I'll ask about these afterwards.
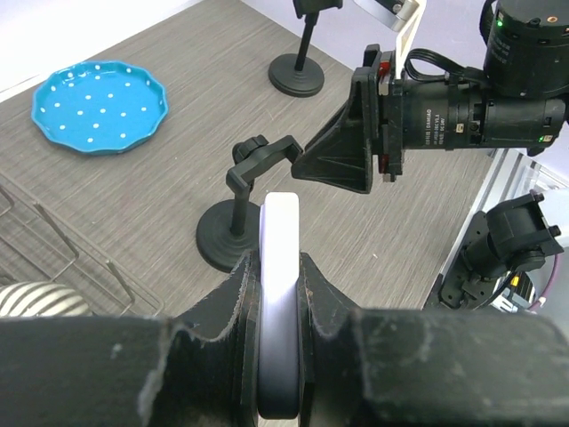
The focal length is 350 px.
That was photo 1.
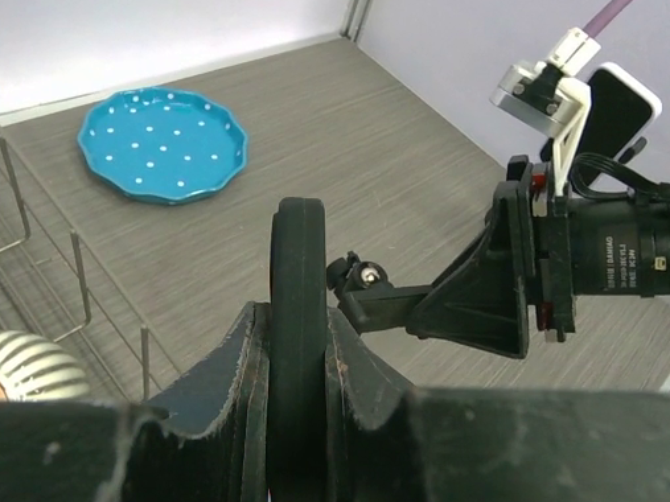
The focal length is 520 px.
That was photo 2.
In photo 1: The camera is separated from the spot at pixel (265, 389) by four inches.
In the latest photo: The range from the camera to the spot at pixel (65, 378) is thirteen inches.
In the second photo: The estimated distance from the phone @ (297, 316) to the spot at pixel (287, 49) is thirty-two inches.
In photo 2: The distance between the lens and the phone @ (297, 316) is four inches.
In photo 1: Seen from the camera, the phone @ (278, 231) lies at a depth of four inches.
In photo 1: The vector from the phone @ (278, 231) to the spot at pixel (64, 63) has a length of twenty-seven inches.
